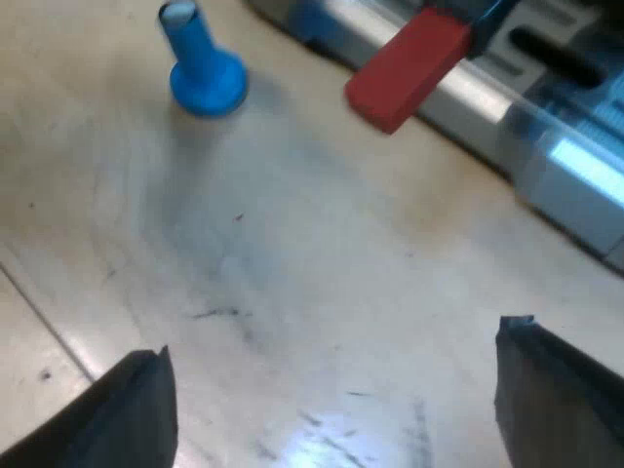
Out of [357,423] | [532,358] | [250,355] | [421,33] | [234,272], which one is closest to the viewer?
[532,358]

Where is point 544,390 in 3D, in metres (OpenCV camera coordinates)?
(0.034, 0.022, 0.092)

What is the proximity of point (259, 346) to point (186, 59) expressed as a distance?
6.91 inches

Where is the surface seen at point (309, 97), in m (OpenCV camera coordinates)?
(-0.007, -0.100, 0.403)

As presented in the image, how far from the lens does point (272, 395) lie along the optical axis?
1.058 feet

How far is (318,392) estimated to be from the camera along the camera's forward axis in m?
0.321

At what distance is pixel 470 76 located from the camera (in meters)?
0.330

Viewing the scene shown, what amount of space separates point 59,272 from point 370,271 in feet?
0.620

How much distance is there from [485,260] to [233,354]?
153mm

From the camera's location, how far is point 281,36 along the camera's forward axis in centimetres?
42.6

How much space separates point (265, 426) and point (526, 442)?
0.234m

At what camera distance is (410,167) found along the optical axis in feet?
1.225

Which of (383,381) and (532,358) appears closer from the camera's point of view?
(532,358)

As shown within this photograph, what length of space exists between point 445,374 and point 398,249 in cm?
7.7

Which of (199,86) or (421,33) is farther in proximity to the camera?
(199,86)

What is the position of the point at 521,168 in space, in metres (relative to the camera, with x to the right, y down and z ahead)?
(0.107, -0.041, 0.318)

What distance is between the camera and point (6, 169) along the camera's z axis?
40.0 centimetres

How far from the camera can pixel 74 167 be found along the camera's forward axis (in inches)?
15.60

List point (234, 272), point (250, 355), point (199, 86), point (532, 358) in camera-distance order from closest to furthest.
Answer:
point (532, 358), point (250, 355), point (234, 272), point (199, 86)

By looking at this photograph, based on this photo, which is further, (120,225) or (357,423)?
(120,225)

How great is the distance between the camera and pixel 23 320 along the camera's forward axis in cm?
35.5

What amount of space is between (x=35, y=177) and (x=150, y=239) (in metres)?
0.096

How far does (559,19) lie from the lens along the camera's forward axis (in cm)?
34.0
